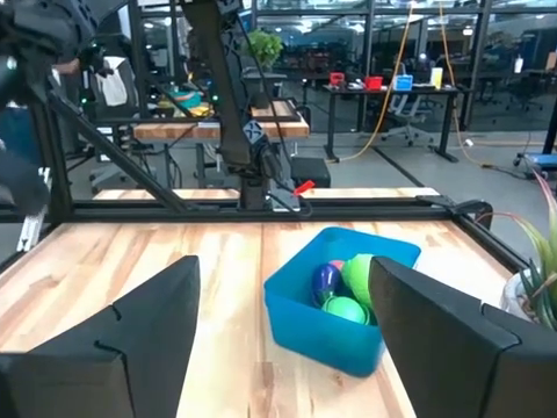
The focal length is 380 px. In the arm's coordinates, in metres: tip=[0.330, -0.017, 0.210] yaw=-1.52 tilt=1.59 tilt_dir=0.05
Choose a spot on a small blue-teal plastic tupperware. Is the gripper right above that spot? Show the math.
Small blue-teal plastic tupperware: at (342, 343)
Going straight down, the gripper lands: below the image
Offset right in the image ≈ 0.063 m
Offset up in the image ≈ 0.185 m
Image right, in the arm's axes = (cos(yaw), sin(yaw)) = (cos(-1.52), sin(-1.52)) = (0.051, -0.999)
Image up, in the arm's axes = (-sin(yaw), cos(yaw)) = (0.999, 0.051)
Move = offset right × image right + offset up × image up = 0.063 × (0.051, -0.999) + 0.185 × (0.999, 0.051) = (0.188, -0.054) m
New position = tip + move = (0.330, -0.017) + (0.188, -0.054) = (0.518, -0.071) m
Distance to move = √(0.188² + (-0.054)²) = 0.196 m
Lined up (within 0.02 m)? 0.196 ≥ 0.02, so no
